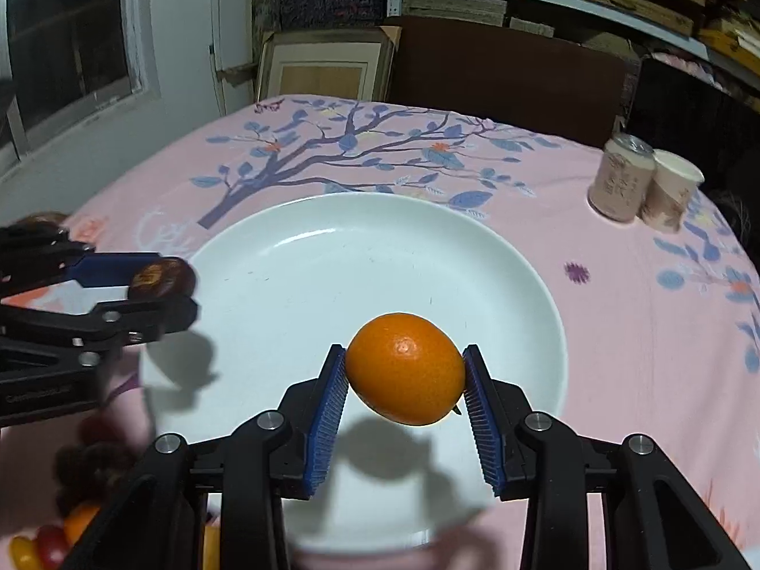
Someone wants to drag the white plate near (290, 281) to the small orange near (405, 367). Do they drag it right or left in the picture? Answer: Right.
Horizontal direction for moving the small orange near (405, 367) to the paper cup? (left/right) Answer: Right.
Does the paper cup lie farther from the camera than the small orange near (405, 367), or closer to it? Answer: Farther.
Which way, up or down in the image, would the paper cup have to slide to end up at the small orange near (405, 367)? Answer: Down.
